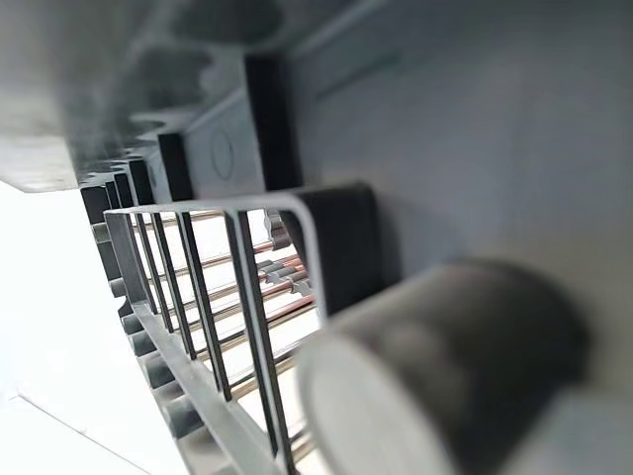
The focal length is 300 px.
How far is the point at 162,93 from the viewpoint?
6.4 centimetres

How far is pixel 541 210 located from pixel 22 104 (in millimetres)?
100

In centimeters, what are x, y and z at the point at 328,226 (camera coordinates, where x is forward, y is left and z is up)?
(5.2, -0.1, 0.3)

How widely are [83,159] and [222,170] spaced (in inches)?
3.35

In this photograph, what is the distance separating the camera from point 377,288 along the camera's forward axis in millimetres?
56

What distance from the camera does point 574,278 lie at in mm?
39

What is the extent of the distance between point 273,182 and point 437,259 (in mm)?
38

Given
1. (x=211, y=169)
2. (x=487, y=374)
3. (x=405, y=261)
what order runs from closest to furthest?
1. (x=487, y=374)
2. (x=405, y=261)
3. (x=211, y=169)

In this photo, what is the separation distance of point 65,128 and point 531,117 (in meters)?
0.108

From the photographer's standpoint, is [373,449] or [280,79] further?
[280,79]

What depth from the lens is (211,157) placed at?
0.278 feet

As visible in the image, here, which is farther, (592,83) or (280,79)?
(280,79)

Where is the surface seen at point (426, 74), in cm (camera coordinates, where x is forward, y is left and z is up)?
(4.4, -1.5, 2.5)

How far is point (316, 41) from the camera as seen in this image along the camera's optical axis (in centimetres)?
5.0

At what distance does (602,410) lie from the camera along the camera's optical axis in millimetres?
41

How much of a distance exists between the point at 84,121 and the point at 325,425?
3.50 inches

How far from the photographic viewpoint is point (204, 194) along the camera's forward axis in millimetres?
96

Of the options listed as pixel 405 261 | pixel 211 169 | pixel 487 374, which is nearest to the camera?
pixel 487 374

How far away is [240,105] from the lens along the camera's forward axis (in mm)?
68

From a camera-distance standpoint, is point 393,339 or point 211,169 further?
point 211,169

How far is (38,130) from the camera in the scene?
0.082m

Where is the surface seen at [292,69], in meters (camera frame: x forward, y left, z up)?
(0.056, 0.006, 0.033)
